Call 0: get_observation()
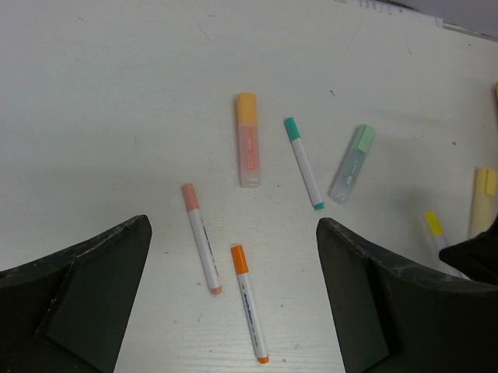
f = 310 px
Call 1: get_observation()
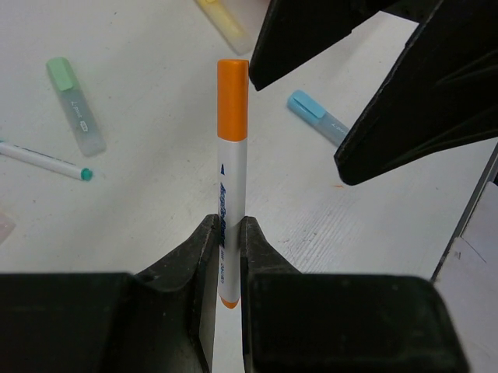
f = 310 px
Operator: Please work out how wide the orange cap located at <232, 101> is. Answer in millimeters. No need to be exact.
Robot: About 11 mm across.
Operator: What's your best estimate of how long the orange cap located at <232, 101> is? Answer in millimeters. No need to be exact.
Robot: 30 mm.
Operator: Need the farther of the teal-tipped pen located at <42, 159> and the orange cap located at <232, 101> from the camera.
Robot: The teal-tipped pen is further away.
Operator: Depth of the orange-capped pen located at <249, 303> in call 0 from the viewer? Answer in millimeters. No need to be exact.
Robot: 323 mm or so.
